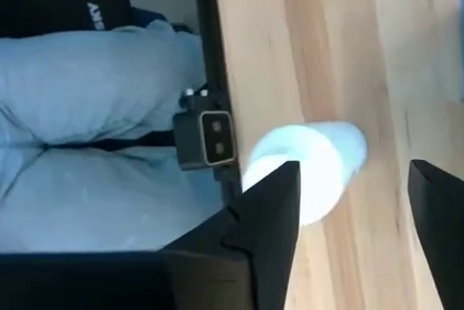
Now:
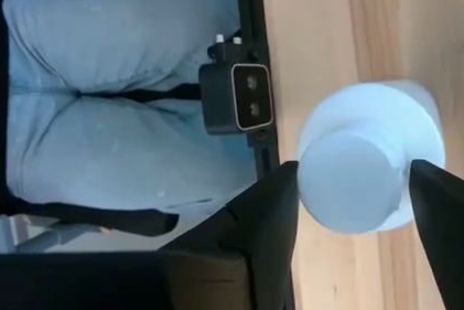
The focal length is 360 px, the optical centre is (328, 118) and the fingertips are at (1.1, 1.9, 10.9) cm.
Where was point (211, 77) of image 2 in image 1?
[182, 124]
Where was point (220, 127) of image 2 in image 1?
[191, 163]
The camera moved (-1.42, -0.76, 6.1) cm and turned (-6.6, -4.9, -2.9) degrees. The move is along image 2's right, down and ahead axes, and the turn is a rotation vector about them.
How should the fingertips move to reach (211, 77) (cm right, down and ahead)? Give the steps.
Match in image 1: (182, 124)
Lens distortion: small
With the camera's turn undone = (182, 124) rotated by (6.6, 4.9, 2.9) degrees = (217, 76)
Shift in x = 217 − 211 = 6 px, too small to triangulate
Depth ≈ 21.8 cm
Right of the camera = (x − centre x) × depth ÷ focal length = (211 − 328) × 21.8 ÷ 360 = -7.1 cm
Down from the camera = (y − centre y) × depth ÷ focal length = (77 − 118) × 21.8 ÷ 360 = -2.5 cm
From the fingertips = (right, down, depth) − fingertips = (-7.1, -2.5, 21.8) − (1.1, 1.9, 10.9) = (-8.2, -4.4, 10.9) cm
Between the fingers? no
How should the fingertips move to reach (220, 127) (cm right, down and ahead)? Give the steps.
Match in image 1: (191, 163)
Lens distortion: small
With the camera's turn undone = (191, 163) rotated by (6.6, 4.9, 2.9) degrees = (225, 115)
Shift in y = 115 − 127 = -12 px
Pixels from centre = 115 − 118 = -3 px
Depth = (focal length × move down − pixels from centre × move ahead) ÷ shift = (360 × (-0.76) − (-3) × 6.1) ÷ (-12) = (-273.6 − (-18.3)) ÷ (-12) = -255.3 ÷ (-12) = 21.3 cm
Right of the camera = (x − centre x) × depth ÷ focal length = (220 − 328) × 21.3 ÷ 360 = -6.4 cm
Down from the camera = (y − centre y) × depth ÷ focal length = (127 − 118) × 21.3 ÷ 360 = 0.5 cm
From the fingertips = (right, down, depth) − fingertips = (-6.4, 0.5, 21.3) − (1.1, 1.9, 10.9) = (-7.5, -1.4, 10.4) cm
Between the fingers? no
